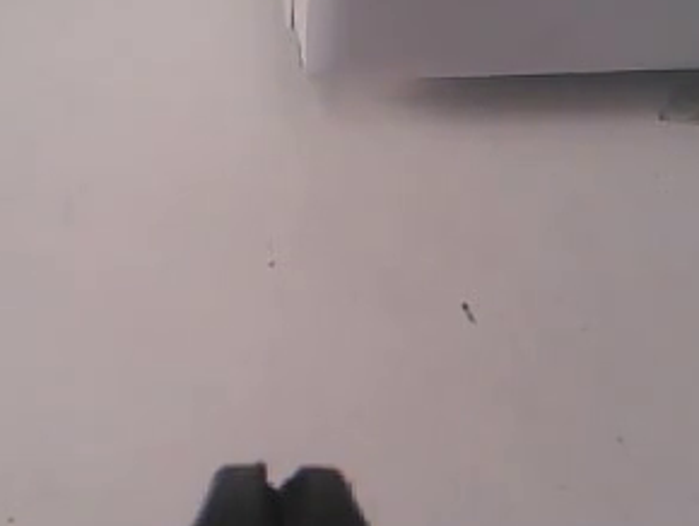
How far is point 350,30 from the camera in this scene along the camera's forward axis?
27.6cm

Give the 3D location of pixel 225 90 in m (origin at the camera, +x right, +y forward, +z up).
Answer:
(-0.032, 0.305, 0.045)

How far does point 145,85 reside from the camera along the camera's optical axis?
30.3cm

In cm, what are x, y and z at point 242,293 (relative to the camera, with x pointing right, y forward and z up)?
(-2.3, 25.2, -0.6)

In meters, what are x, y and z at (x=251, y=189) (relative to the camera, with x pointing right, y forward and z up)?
(-0.023, 0.278, 0.017)

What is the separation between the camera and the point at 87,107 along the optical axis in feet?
0.964

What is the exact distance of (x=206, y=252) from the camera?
260mm

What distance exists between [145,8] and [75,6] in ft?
0.065

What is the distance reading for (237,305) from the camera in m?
0.249

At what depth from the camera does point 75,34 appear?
1.044 feet

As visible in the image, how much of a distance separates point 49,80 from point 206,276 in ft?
0.269

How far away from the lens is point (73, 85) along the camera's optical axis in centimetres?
30.1

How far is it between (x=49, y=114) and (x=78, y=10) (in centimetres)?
5.0

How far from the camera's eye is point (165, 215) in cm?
27.3

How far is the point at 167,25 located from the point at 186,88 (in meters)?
0.031

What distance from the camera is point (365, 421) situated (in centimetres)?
23.1
